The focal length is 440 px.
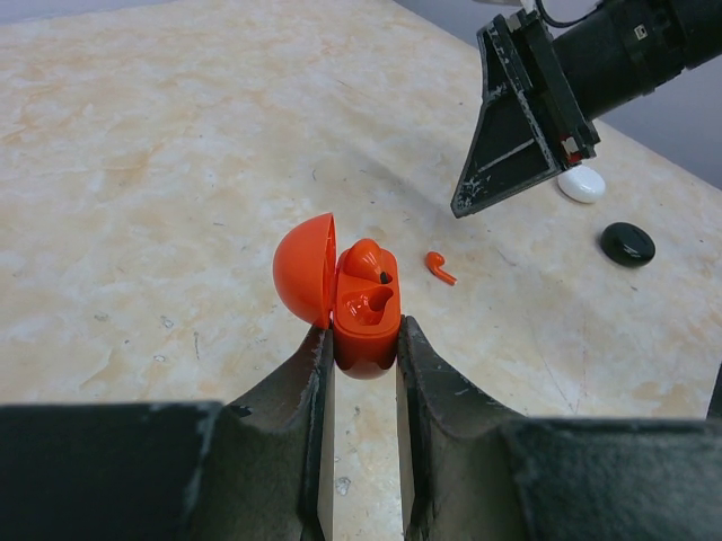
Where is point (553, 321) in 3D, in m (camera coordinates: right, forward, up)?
(0.148, 0.349, -0.040)

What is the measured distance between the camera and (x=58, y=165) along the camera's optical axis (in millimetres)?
337

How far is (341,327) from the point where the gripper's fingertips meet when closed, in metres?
0.025

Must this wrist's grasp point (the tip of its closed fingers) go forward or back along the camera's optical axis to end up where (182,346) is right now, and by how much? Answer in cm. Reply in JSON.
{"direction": "forward", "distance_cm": 11.9}

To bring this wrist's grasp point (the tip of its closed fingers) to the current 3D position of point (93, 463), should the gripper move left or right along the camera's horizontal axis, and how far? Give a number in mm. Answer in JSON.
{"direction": "left", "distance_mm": 21}

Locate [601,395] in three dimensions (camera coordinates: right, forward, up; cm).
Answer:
(16.9, 31.5, -8.9)

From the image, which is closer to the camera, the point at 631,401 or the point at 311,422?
the point at 311,422

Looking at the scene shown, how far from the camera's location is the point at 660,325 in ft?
1.224

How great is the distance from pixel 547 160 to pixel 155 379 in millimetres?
267

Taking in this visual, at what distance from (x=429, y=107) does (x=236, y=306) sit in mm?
349

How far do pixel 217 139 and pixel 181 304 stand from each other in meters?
0.181

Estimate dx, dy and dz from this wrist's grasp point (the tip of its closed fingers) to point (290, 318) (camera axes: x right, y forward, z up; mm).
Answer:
(-52, 149, -13)

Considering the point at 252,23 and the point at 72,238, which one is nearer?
the point at 72,238

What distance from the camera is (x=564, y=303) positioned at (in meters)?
0.364

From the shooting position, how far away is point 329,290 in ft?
0.433

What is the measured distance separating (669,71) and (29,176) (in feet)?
1.410

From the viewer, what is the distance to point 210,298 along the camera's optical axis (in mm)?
294

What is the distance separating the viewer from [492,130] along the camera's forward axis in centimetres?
29.2

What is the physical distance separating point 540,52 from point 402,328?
0.209 m

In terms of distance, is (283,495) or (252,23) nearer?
(283,495)

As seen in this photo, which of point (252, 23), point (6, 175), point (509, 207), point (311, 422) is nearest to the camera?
point (311, 422)

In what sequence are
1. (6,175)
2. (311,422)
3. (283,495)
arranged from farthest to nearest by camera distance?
(6,175), (311,422), (283,495)

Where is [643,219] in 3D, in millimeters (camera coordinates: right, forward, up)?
(298, 470, 56)

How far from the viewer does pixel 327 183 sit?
39.3 centimetres

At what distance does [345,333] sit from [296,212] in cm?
25.1

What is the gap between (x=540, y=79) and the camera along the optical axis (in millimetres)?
263

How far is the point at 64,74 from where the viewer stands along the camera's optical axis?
16.06 inches
